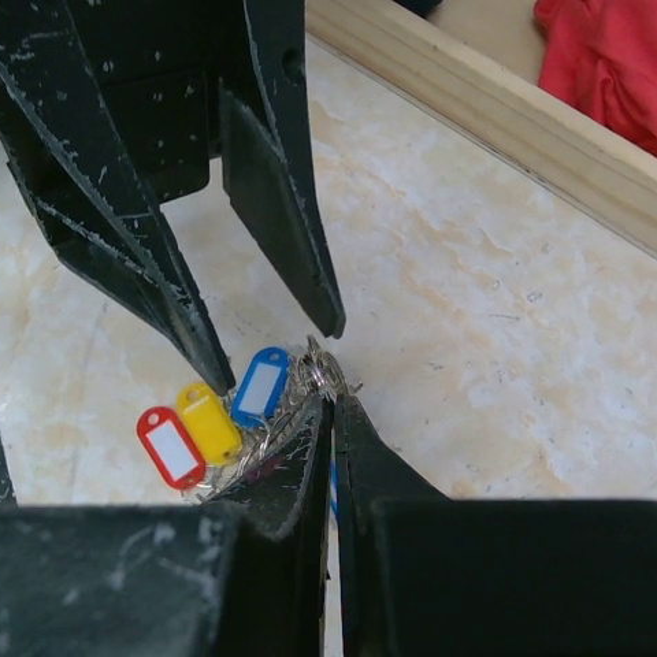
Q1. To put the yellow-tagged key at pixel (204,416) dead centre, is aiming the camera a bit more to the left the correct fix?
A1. Yes

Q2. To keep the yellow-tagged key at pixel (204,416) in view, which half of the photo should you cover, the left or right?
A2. Right

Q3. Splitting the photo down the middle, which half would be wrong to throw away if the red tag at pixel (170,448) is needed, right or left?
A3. Left

